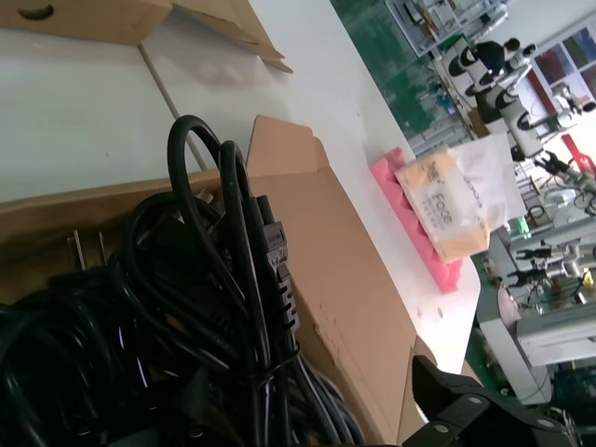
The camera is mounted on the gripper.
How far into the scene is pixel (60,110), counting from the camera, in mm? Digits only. 235
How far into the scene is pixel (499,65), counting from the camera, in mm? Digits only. 4469
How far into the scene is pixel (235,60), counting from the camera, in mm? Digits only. 405
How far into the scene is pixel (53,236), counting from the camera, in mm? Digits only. 180
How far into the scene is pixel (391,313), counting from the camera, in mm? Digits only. 390
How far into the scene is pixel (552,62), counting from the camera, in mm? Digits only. 4966
